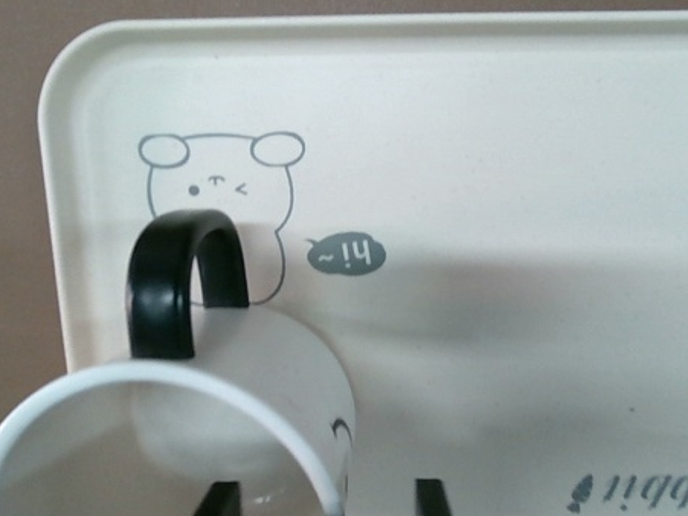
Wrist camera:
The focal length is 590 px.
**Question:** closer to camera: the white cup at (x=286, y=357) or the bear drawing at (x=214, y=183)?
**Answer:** white cup

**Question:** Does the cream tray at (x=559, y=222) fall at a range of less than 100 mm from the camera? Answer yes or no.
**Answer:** no

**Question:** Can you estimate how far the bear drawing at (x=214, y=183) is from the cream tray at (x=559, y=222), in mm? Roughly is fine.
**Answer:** 124

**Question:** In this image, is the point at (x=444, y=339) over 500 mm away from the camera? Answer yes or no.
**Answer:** no

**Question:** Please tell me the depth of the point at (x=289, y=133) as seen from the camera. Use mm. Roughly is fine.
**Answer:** 212

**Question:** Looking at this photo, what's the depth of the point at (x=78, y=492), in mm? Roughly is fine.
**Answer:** 181

